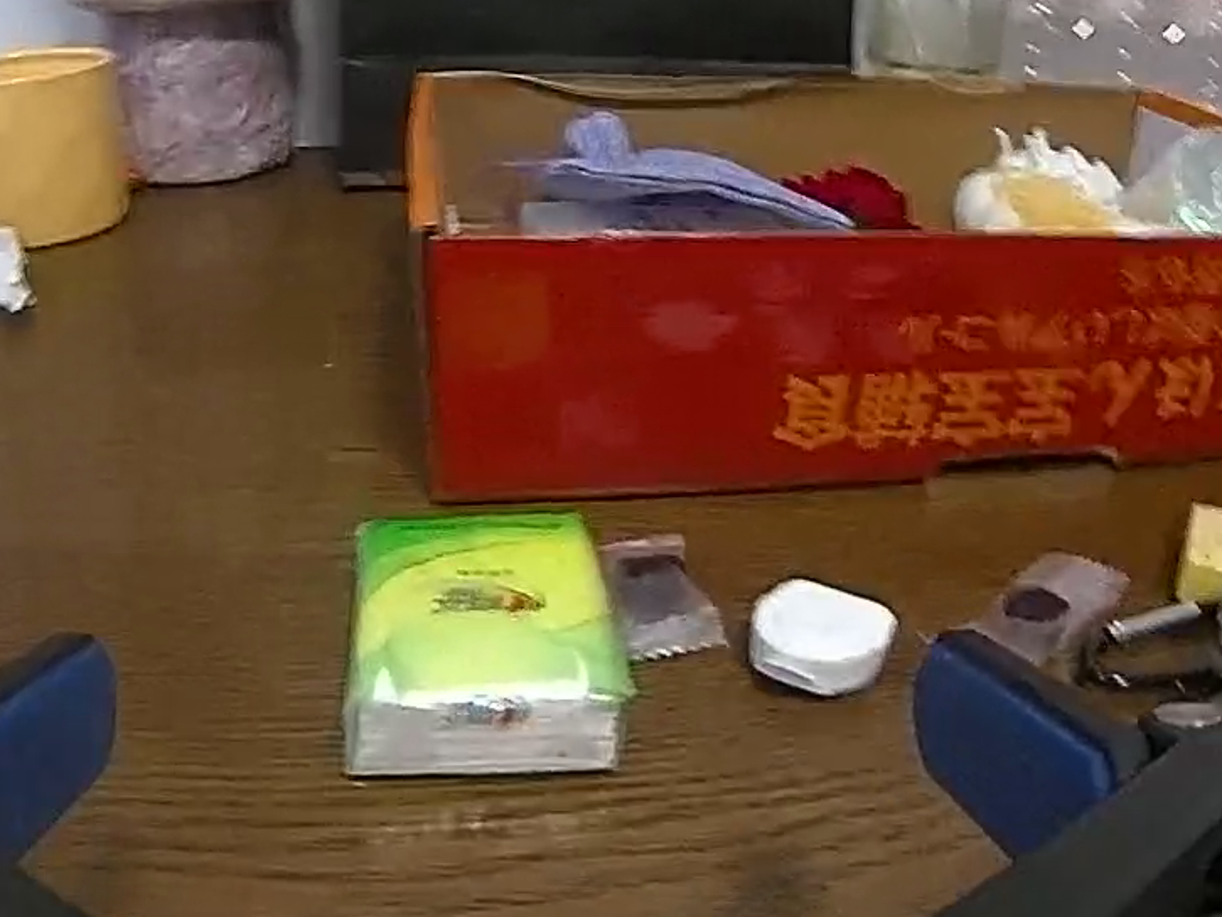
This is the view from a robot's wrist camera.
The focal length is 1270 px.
If x-coordinates increased from the right edge toward the left edge, would the green tissue pack have a lower x-coordinate than the white cap at 823,636? -> no
Which one would leave more free room on a small plate if set down on it, the green tissue pack or the white cap at 823,636? -> the white cap
If a robot sorting these two by position mixed up its rule and ordered them left-to-right instead of right-to-left, which comes first, the white cap at 823,636 or the green tissue pack? -> the green tissue pack
If an opening were sized for the green tissue pack but the white cap at 823,636 needed to pass through, would it be too wide or too narrow? -> too wide
Looking at a transparency of this image from its reverse side, is the red cardboard box at 932,353 to the left or right? -> left
